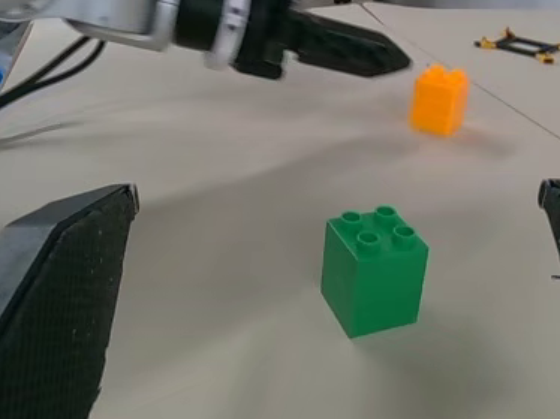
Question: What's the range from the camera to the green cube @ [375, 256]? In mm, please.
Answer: Looks like 232 mm.

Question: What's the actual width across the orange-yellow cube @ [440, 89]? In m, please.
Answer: I'd say 0.04 m.

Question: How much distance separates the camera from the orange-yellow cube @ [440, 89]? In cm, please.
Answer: Approximately 41 cm.

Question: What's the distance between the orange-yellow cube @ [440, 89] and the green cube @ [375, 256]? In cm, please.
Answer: Roughly 21 cm in a straight line.

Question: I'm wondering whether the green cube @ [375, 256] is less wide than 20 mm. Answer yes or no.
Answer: No.

